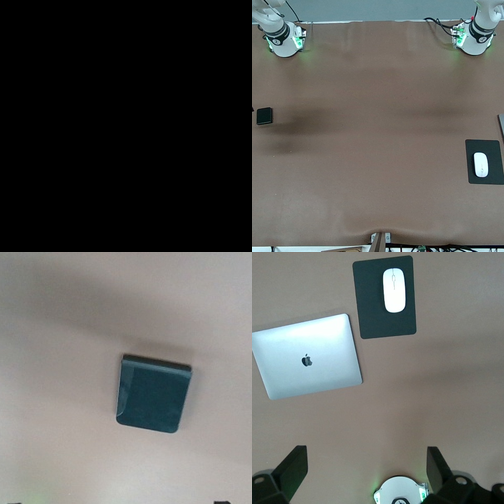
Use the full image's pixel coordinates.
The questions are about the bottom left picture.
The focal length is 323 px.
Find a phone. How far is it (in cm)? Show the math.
Location: (154, 393)
Edges: (118, 388), (185, 400)
Apparent size = √((185 − 118)² + (400 − 388)²) = 68 px
Actual size ≈ 7.0 cm
Depth = focal length × actual size ÷ apparent size = 323 × 7.0 ÷ 68 = 33.2 cm
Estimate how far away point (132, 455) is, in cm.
40.6
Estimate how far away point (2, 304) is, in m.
0.314
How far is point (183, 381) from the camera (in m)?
0.318
